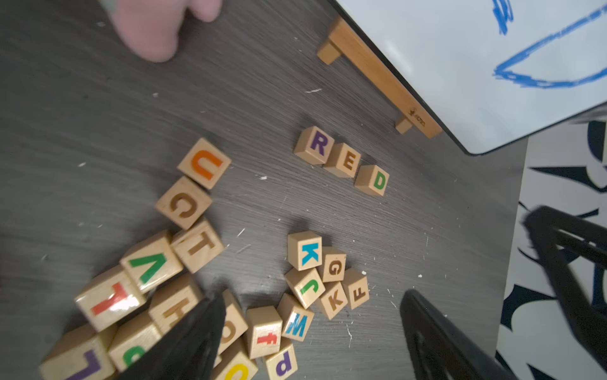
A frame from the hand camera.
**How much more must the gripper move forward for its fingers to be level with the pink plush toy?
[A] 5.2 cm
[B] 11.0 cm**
B

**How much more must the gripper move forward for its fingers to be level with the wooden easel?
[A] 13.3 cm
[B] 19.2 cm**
B

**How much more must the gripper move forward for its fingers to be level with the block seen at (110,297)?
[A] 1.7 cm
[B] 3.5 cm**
B

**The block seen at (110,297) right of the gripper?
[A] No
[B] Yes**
A

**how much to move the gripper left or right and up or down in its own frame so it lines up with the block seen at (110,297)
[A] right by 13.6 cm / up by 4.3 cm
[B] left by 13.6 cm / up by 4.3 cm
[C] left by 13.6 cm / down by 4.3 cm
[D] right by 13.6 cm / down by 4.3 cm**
C

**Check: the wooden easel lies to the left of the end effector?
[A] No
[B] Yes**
A

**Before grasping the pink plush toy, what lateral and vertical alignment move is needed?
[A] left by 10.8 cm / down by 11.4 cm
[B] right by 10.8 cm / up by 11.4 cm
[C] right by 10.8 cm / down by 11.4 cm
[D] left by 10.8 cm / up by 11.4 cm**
D

